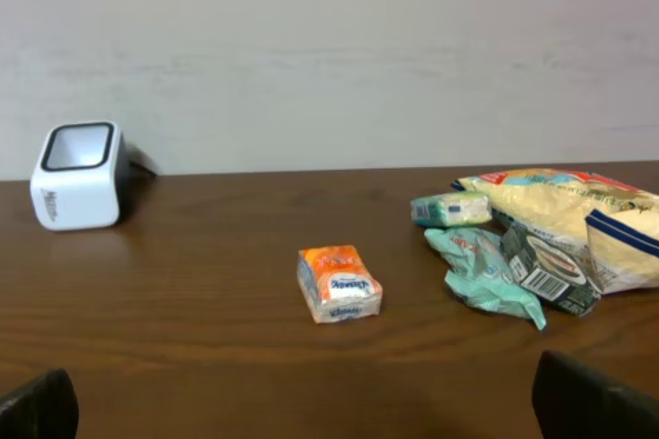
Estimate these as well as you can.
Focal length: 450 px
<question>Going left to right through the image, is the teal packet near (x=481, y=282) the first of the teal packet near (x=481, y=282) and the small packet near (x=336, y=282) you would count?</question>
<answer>No</answer>
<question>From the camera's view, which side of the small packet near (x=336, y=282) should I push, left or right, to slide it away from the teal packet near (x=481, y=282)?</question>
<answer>Right</answer>
